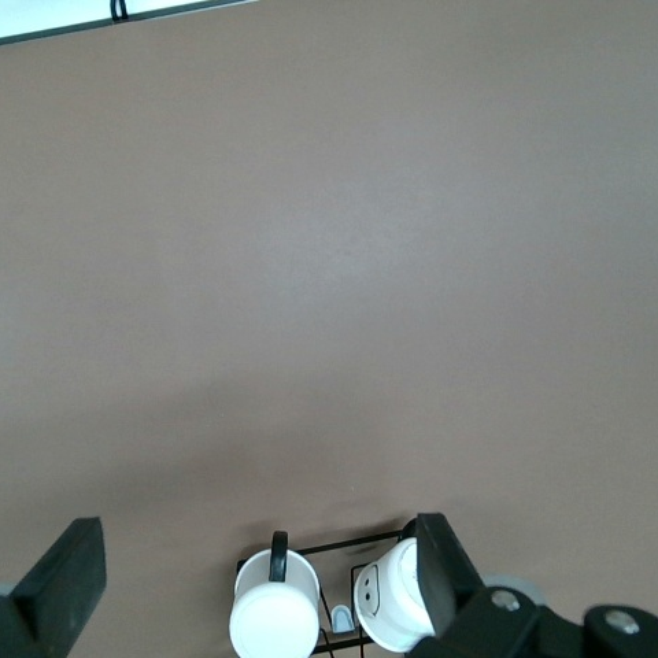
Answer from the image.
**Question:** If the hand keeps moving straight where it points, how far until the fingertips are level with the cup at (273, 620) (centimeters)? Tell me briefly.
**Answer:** 31.8 cm.

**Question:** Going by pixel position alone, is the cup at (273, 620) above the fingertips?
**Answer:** No.

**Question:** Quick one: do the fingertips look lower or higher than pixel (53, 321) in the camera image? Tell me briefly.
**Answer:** In the camera image, the fingertips appear lower than pixel (53, 321).

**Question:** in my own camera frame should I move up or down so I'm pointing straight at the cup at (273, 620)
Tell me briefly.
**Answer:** Shift down, then it points at the cup at (273, 620).

